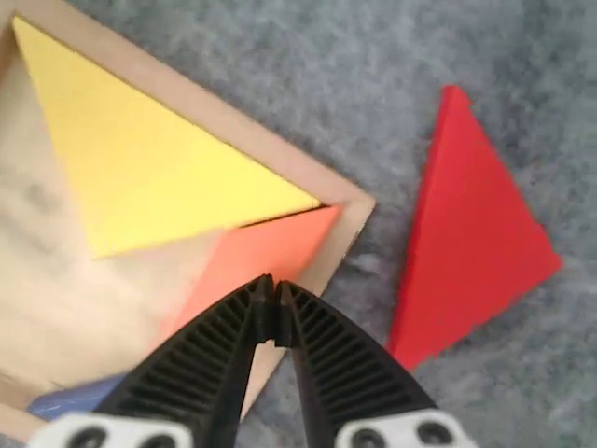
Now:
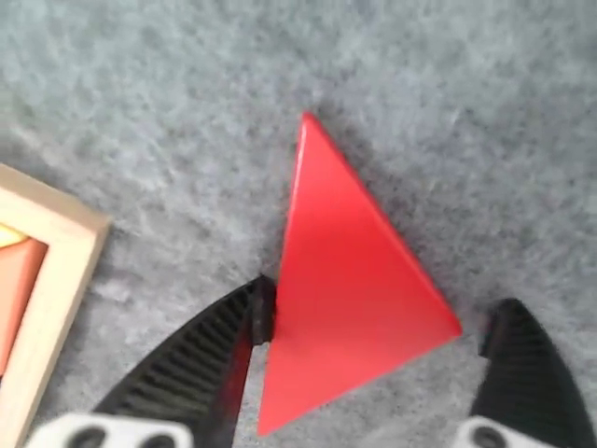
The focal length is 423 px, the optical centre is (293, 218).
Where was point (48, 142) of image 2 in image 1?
[340, 133]
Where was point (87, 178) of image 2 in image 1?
[362, 162]
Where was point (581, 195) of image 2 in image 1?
out of view
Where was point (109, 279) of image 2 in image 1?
[359, 250]
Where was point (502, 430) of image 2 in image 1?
on the gripper
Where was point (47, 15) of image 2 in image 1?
[362, 45]
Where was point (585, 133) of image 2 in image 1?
out of view
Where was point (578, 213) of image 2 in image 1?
out of view
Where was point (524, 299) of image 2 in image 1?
out of view
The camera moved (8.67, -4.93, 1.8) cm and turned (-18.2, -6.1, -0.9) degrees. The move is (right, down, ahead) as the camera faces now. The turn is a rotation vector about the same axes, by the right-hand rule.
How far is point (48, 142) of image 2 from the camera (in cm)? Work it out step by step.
In image 1: (340, 133)
Lens distortion: small
Without the rotation = (340, 133) rotated by (18.2, 6.1, 0.9) degrees = (399, -24)
Shift in x = 399 - 48 = 351 px
Pixels from centre = 399 - 293 = 106 px
Depth = (focal length * move right - pixels from centre * move ahead) / shift = (423 * 8.67 - 106 * 1.8) / 351 = (3667.41 - 190.8) / 351 = 3476.61 / 351 = 9.9 cm
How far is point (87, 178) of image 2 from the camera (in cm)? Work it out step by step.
In image 1: (362, 162)
Lens distortion: small
Without the rotation = (362, 162) rotated by (18.2, 6.1, 0.9) degrees = (421, 12)
Shift in x = 421 - 87 = 334 px
Pixels from centre = 421 - 293 = 128 px
Depth = (focal length * move right - pixels from centre * move ahead) / shift = (423 * 8.67 - 128 * 1.8) / 334 = (3667.41 - 230.4) / 334 = 3437.01 / 334 = 10.3 cm
